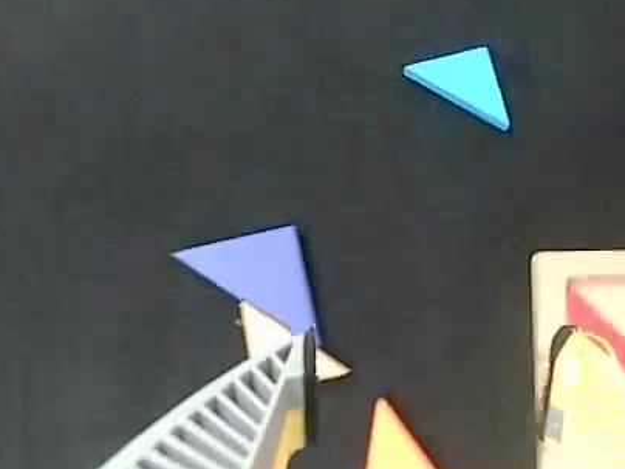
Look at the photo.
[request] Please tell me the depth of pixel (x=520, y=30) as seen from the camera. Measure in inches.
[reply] 11.0 in.
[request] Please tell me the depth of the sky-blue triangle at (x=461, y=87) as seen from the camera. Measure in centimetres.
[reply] 27.7 cm.
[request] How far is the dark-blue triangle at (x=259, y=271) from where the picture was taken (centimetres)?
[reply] 26.6 cm.
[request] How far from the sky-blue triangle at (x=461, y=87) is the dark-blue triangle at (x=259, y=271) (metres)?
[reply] 0.108 m.
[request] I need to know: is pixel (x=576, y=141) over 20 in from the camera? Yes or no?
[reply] No.
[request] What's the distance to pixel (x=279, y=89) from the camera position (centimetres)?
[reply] 28.4 cm.
